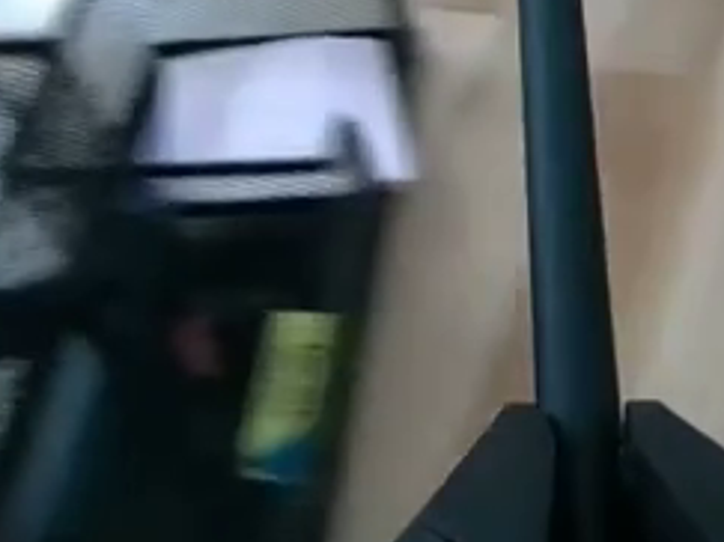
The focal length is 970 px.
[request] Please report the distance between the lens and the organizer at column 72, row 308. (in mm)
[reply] 260 millimeters from the camera.
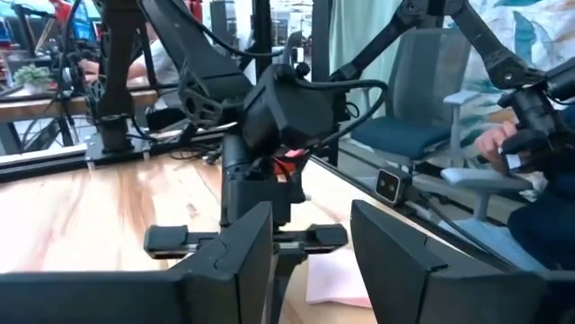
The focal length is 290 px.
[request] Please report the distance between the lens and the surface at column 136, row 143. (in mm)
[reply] 675 millimeters from the camera.
